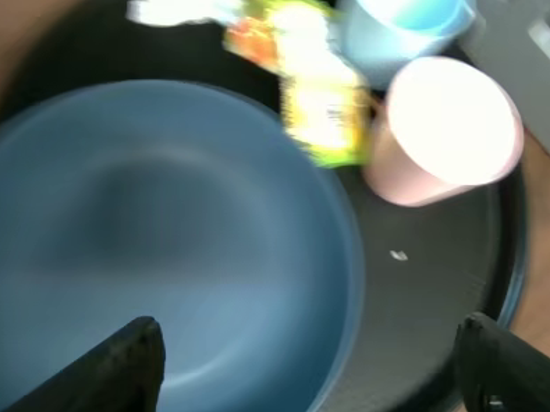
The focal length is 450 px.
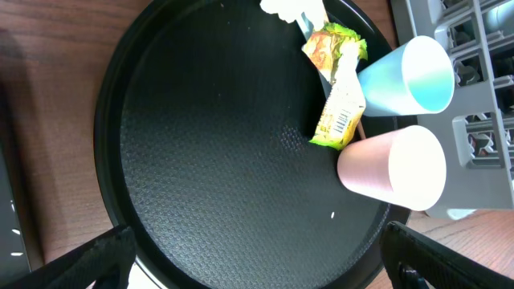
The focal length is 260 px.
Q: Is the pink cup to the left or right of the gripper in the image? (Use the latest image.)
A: Right.
